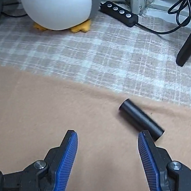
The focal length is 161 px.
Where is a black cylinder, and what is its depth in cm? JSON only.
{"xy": [141, 119], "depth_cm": 15.7}
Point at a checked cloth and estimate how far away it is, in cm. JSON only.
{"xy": [132, 57], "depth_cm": 20.8}
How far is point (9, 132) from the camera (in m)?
0.176
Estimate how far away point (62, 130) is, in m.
0.173
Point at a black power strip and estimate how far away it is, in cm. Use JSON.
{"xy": [119, 12], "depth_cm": 23.5}
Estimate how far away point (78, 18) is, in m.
0.213
